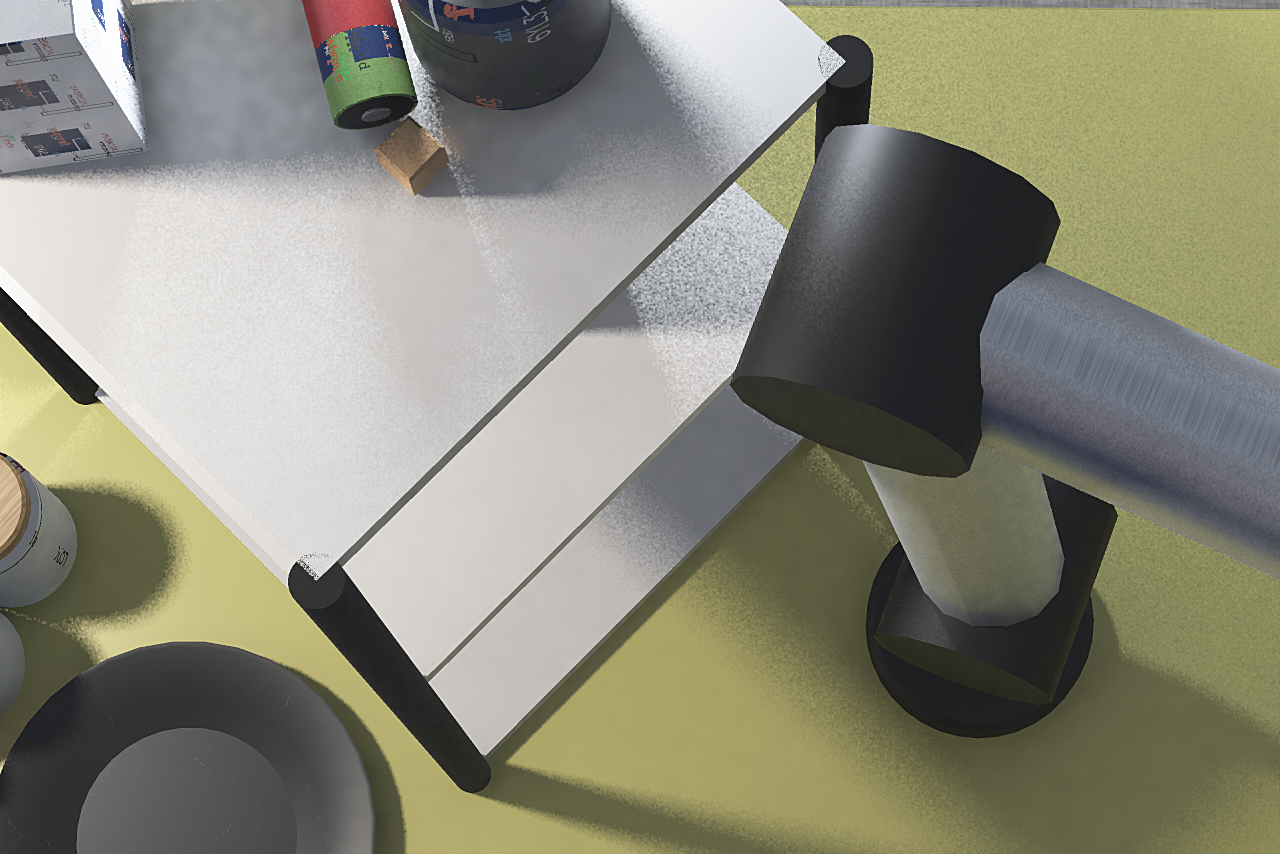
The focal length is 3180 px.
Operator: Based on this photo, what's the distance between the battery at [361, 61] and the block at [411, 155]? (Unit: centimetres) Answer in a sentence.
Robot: It's about 4 cm.
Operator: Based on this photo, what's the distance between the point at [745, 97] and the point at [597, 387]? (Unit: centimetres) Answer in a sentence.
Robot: It's about 31 cm.
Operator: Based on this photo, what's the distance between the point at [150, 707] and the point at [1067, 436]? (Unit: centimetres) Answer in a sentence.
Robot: It's about 77 cm.
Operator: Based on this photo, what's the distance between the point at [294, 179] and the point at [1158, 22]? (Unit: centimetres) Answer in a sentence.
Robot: It's about 79 cm.
